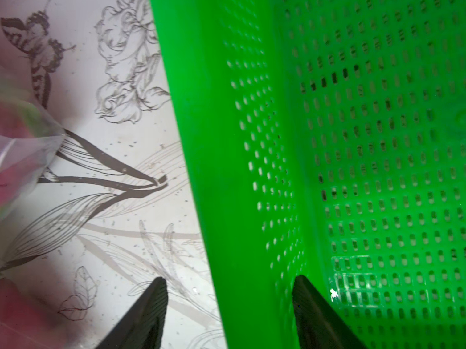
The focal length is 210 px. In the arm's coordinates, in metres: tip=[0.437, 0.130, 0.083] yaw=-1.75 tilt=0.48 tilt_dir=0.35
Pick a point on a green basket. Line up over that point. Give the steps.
Green basket: pixel (352, 102)
Spot straight below the gripper: (229, 289)
Gap right in the image ≈ 0.065 m
Gap up in the image ≈ 0.090 m
Image right, in the arm's axes = (cos(yaw), sin(yaw)) = (cos(-1.75), sin(-1.75)) = (-0.178, -0.984)
Image up, in the arm's axes = (-sin(yaw), cos(yaw)) = (0.984, -0.178)
Move = gap right × image right + gap up × image up = 0.065 × (-0.178, -0.984) + 0.090 × (0.984, -0.178) = (0.077, -0.080) m
New position = tip + move = (0.437, 0.130) + (0.077, -0.080) = (0.514, 0.050) m
Distance to move = √(0.077² + (-0.080)²) = 0.111 m
Lined up to begin with (within 0.02 m)? 0.111 ≥ 0.02, so no
